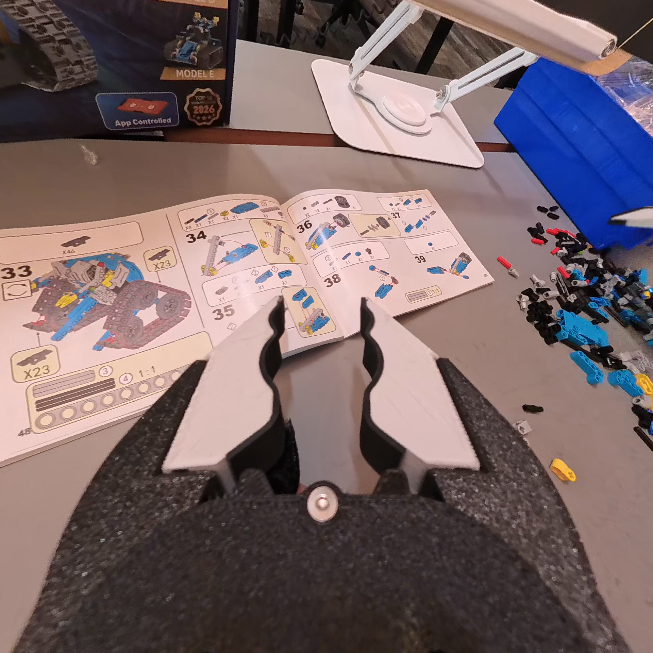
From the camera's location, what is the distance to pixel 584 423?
238 mm

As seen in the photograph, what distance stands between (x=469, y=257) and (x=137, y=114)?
31.2 centimetres

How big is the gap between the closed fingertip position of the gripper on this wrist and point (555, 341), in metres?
0.244

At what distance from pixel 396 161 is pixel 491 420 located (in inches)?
12.96

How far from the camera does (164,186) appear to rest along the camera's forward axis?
0.679 ft

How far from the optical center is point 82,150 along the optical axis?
197 millimetres

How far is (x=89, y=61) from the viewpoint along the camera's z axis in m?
0.168

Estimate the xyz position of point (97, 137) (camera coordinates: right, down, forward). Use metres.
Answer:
(-0.175, -0.144, 0.209)

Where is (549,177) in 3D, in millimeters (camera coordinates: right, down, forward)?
(324, -217, 399)

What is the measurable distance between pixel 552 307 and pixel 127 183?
397 mm

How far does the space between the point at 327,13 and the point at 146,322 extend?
291.7 centimetres

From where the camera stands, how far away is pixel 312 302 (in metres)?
0.193

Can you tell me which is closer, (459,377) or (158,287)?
(459,377)

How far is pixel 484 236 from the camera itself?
309 mm

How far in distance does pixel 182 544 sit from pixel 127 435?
3.5 centimetres

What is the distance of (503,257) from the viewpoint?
11.94 inches

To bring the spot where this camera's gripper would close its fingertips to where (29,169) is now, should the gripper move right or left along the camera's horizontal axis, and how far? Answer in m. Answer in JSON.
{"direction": "left", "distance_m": 0.195}

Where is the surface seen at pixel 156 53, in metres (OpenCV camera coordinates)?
(-0.113, -0.181, 0.182)

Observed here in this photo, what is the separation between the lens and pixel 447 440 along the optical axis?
67 millimetres

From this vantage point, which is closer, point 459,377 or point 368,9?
point 459,377

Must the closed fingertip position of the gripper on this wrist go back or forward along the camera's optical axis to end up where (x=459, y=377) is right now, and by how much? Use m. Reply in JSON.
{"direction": "back", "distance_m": 0.067}

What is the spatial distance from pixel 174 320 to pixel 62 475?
0.087m

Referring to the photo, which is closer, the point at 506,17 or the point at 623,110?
the point at 506,17

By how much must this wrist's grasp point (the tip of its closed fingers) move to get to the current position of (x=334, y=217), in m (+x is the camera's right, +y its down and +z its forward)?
(0.006, -0.076, 0.075)

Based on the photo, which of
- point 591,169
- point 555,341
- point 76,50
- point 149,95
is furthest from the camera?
point 591,169

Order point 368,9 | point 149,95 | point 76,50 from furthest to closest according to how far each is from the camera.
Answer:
point 368,9 → point 149,95 → point 76,50

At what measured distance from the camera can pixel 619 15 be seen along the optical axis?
0.787 ft
